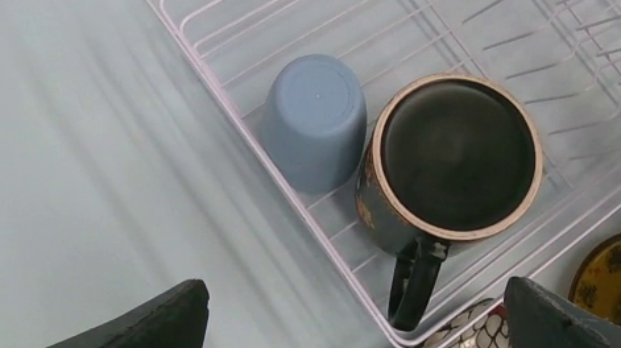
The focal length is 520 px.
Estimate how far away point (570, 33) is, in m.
0.48
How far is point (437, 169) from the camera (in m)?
0.30
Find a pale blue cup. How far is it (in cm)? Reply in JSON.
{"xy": [313, 129], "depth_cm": 29.8}
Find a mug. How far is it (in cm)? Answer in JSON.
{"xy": [451, 169], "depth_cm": 30.2}
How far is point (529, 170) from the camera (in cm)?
30.3
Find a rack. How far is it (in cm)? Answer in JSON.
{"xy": [595, 11], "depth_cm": 48.7}
